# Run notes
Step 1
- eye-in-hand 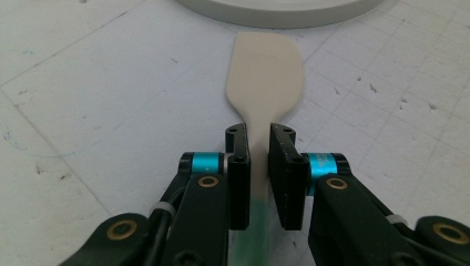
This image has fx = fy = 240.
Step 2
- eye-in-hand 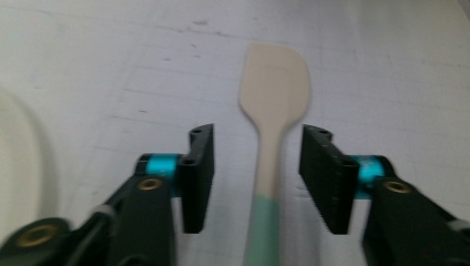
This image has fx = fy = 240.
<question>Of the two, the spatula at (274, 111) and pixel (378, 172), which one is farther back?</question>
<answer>the spatula at (274, 111)</answer>
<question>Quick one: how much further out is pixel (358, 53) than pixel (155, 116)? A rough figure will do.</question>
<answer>31 mm</answer>
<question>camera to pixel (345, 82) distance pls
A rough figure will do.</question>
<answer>154 mm</answer>
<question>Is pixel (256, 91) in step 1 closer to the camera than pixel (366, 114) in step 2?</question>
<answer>yes</answer>
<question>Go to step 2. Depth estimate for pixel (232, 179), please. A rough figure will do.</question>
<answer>120 mm</answer>
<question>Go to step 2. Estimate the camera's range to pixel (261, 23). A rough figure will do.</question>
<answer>180 mm</answer>
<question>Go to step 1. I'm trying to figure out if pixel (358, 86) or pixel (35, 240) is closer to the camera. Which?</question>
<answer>pixel (35, 240)</answer>
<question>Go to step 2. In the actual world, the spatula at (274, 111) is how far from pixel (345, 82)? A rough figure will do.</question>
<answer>54 mm</answer>
